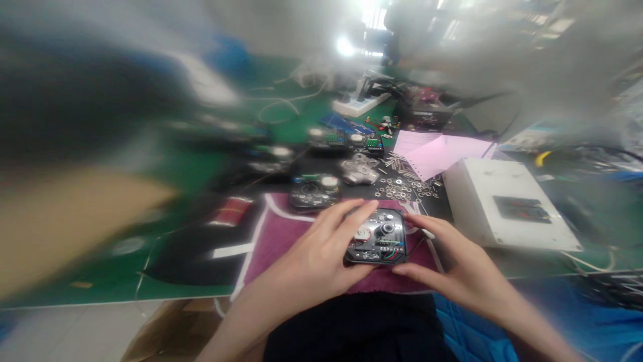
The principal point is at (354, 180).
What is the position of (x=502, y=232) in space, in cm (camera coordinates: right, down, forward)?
(20.0, 9.3, 21.3)

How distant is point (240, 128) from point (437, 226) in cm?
42.8

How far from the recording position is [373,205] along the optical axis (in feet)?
0.65

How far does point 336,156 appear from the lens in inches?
18.02

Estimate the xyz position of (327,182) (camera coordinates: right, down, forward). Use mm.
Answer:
(-45, 2, 252)

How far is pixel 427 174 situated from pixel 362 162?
160 mm

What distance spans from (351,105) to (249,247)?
0.52m

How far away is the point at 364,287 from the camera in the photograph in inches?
8.52

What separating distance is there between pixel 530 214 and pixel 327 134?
37.9cm

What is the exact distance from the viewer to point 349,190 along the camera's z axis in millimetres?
325

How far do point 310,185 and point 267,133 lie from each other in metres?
0.20

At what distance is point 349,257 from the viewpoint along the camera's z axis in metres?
0.19

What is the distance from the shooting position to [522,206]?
23.2 cm

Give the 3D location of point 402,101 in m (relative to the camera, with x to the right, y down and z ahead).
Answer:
(0.138, -0.304, 0.455)

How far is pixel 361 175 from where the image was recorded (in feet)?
1.01

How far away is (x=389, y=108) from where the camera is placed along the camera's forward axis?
2.015 ft

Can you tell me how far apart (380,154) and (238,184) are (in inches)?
11.46

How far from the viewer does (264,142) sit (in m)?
0.32
